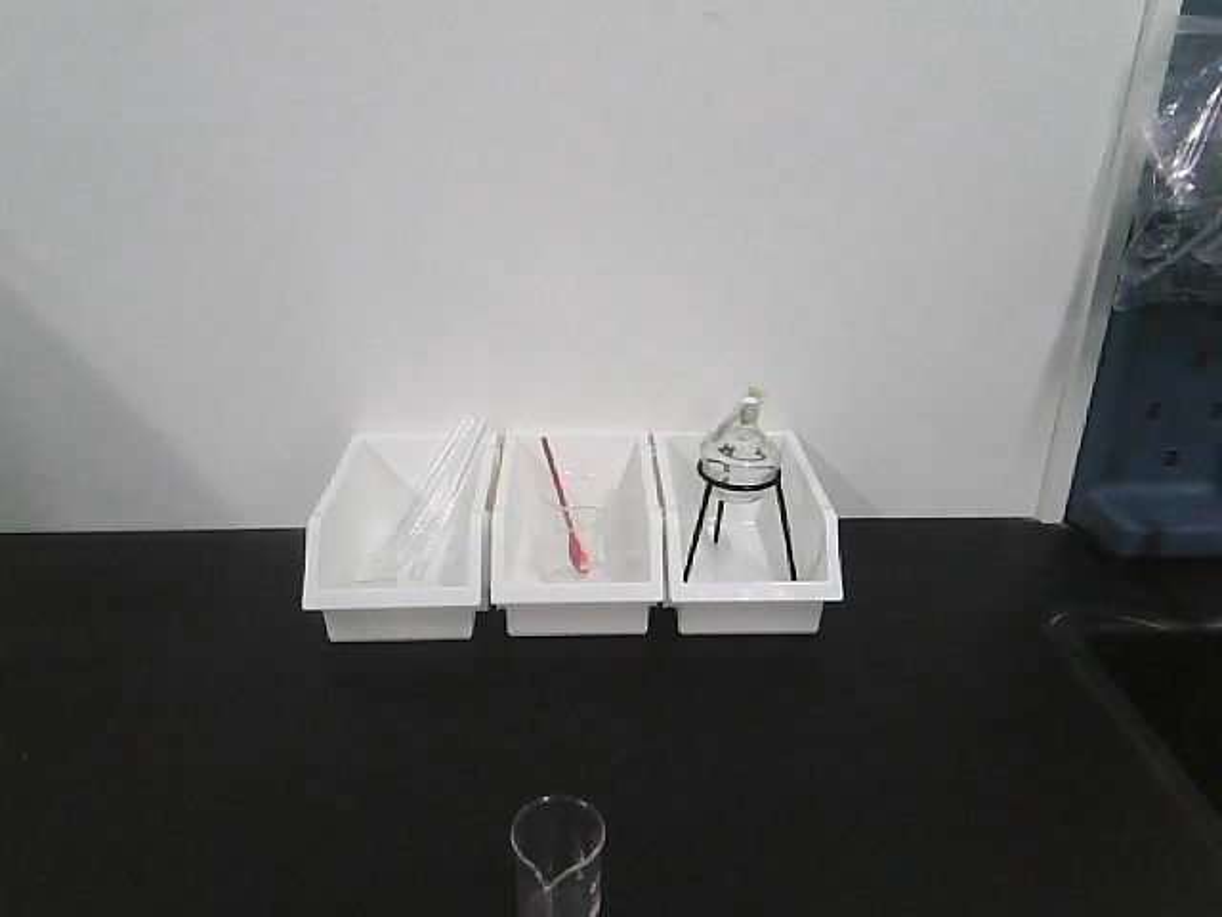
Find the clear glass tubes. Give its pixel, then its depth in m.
(474, 442), 0.989 m
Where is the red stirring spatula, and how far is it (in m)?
(579, 551), 0.959 m
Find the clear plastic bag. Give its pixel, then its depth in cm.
(1177, 258), 85.6 cm
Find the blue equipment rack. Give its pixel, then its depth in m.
(1148, 482), 1.030 m
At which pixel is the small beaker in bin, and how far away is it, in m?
(554, 558), 0.970 m
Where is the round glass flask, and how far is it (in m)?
(741, 459), 0.915 m
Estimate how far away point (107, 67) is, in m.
0.854
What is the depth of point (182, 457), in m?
1.019
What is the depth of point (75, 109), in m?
0.864
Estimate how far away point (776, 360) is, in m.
0.988
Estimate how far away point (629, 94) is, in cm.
87.6
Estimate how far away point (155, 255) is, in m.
0.926
